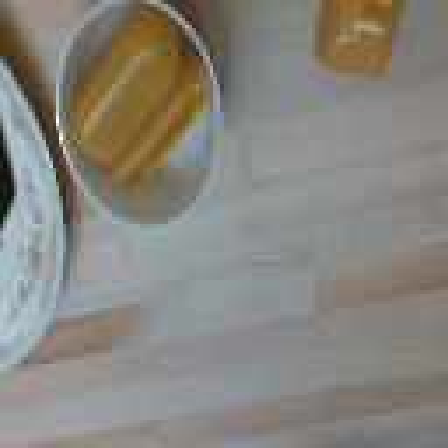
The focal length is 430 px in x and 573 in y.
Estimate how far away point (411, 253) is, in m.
0.379
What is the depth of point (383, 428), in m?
0.441
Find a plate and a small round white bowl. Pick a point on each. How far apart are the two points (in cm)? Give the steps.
Plate: pixel (33, 232), depth ≈ 34.6 cm
Small round white bowl: pixel (183, 180), depth ≈ 33.3 cm
Gap across the image ≈ 12.4 cm
Depth gap = 34.6 - 33.3 = 1.3 cm
Total distance = √(gap across the image² + depth gap²) = √(12.4² + 1.3²) = 12.5 cm
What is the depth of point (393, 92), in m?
0.331
